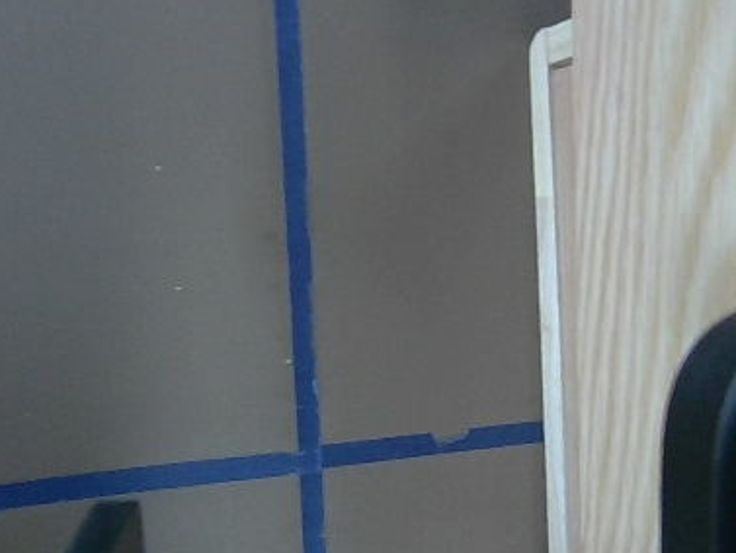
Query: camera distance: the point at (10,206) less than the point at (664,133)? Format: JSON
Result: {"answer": false}
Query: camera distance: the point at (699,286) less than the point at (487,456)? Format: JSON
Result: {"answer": true}
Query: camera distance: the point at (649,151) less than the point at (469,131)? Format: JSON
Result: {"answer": true}
